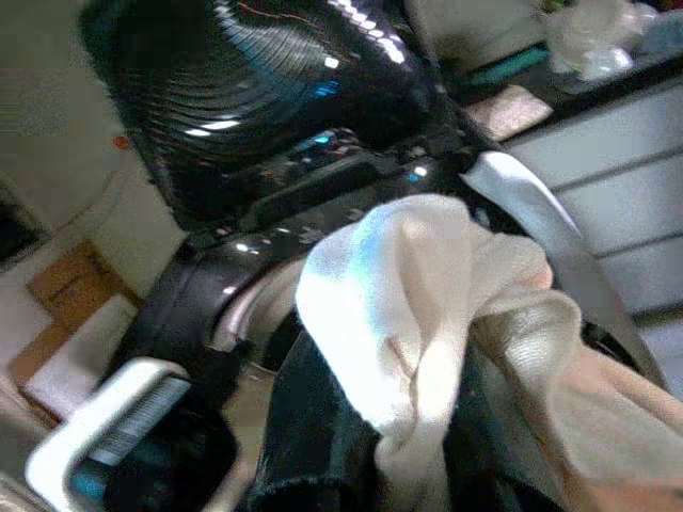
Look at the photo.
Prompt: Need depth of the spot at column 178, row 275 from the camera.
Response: approx. 69.7 cm

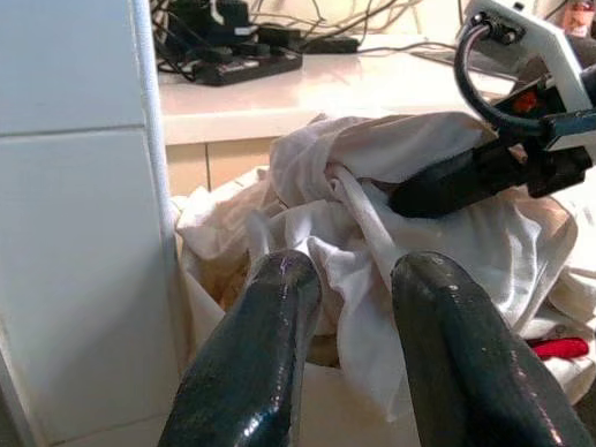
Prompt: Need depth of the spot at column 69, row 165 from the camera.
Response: approx. 32.1 cm

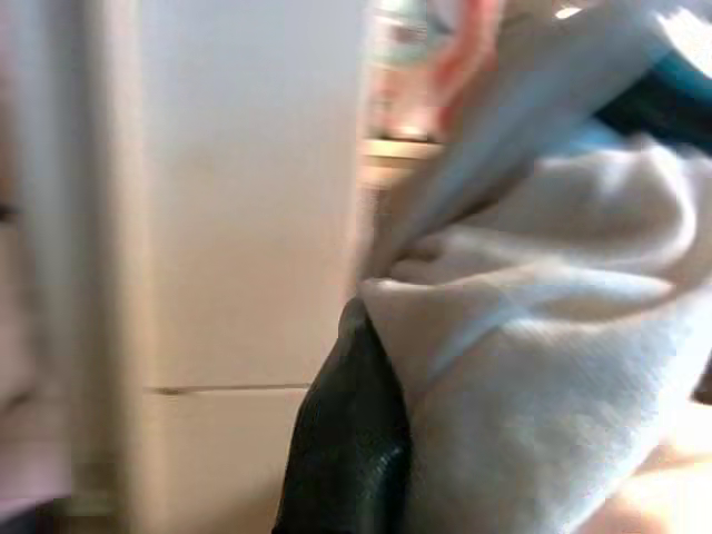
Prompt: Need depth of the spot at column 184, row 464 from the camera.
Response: approx. 32.4 cm

